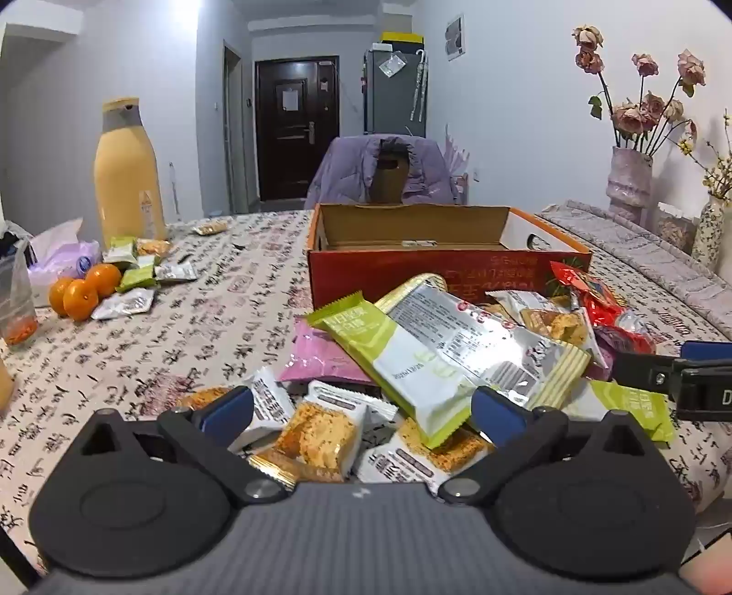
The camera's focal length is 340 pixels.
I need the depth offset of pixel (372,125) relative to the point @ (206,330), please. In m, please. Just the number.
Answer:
2.541
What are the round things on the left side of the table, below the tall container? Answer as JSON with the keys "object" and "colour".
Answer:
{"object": "citrus fruits", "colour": "orange"}
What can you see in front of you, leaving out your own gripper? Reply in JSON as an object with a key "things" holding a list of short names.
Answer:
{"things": ["snack packets", "cardboard box", "oranges", "yellow jug", "tissue pack", "vases of flowers", "table with patterned cover", "chair with a purple jacket", "dark door", "fridge"]}
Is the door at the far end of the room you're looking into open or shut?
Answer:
Shut
